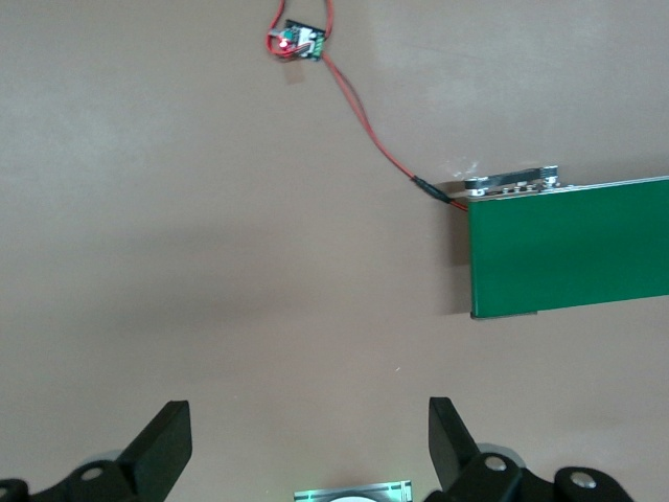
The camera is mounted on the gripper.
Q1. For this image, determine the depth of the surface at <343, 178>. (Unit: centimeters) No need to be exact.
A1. 53 centimeters

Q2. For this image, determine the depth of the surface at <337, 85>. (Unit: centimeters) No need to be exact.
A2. 50 centimeters

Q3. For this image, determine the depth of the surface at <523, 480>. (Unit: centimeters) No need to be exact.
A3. 10 centimeters

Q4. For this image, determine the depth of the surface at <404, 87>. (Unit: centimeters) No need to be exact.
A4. 50 centimeters

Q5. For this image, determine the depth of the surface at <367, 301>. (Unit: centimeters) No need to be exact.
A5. 58 centimeters

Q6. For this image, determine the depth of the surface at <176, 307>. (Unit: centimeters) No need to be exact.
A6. 58 centimeters

